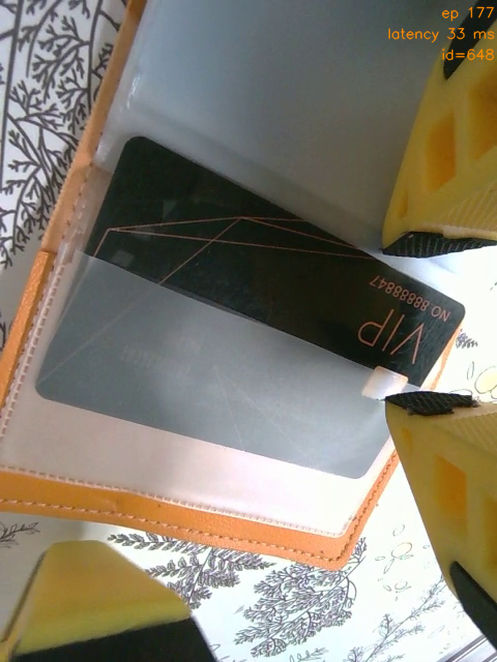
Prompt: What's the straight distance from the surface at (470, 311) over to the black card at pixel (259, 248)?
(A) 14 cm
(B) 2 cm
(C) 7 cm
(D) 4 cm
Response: (C)

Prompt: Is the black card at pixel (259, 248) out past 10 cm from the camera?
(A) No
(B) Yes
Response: (A)

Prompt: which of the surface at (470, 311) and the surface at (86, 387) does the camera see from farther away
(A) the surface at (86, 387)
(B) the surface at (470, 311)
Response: (B)

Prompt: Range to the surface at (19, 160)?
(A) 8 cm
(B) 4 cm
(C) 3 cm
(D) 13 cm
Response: (A)

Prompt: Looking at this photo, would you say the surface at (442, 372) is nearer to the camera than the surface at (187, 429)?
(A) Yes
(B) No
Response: (B)

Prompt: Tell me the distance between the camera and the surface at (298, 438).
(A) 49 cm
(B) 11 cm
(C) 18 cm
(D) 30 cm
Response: (B)

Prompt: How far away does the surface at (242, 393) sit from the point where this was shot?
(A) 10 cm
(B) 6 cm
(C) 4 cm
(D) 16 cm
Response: (A)

